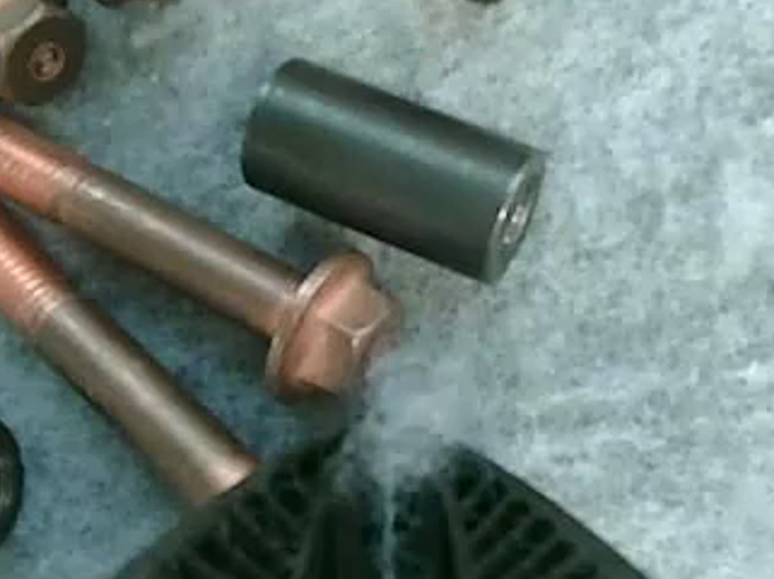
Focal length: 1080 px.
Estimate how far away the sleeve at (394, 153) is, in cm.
12.3
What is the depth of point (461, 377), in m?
0.139
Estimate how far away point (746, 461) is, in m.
0.132
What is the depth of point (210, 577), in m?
0.099
